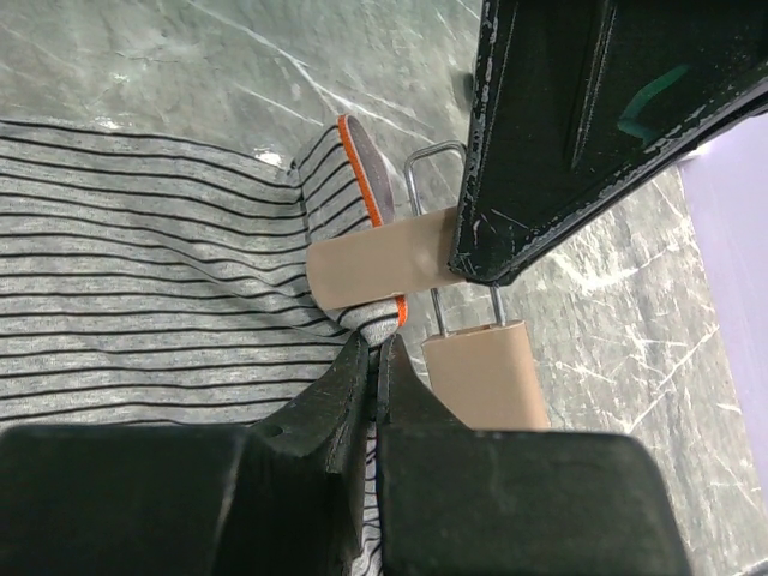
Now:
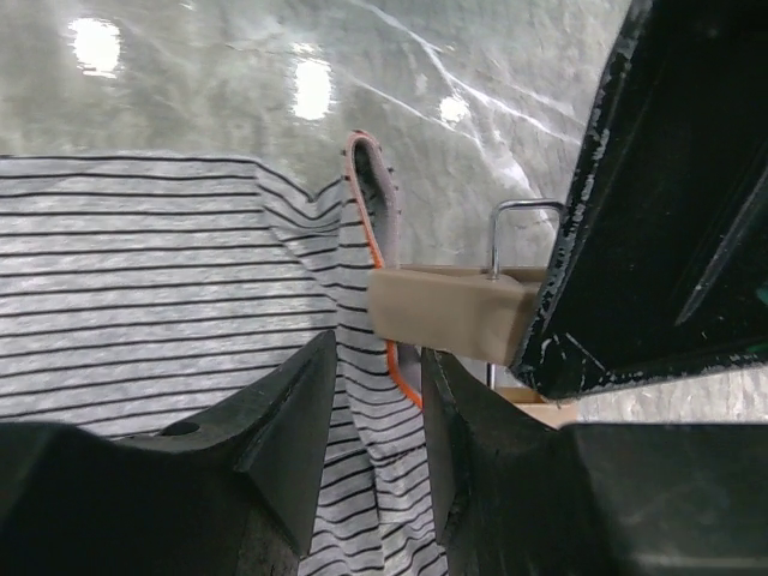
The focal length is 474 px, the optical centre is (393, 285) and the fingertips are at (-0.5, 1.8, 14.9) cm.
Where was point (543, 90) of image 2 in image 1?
[390, 98]
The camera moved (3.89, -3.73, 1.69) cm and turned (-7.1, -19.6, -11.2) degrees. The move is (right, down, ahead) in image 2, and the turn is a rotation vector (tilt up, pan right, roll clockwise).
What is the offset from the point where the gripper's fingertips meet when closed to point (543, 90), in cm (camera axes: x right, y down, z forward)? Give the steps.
In image 1: (390, 98)
Lens distortion: small
Without the rotation = (390, 98) rotated by (7.1, 19.6, 11.2) degrees = (612, 29)
Parallax in x = 612 - 543 = 69 px
Pixels from centre = 612 - 393 = 219 px
Depth = (focal length * move right - pixels from centre * move ahead) / parallax = (474 * 3.89 - 219 * 1.69) / 69 = (1843.86 - 370.11) / 69 = 1473.75 / 69 = 21.4 cm
Right of the camera: about 6.8 cm
Down from the camera: about -8.9 cm
From the fingertips = (right, down, depth) - fingertips = (6.8, -8.9, 21.4) - (-0.5, 1.8, 14.9) = (7.3, -10.7, 6.5) cm
Between the fingers? no
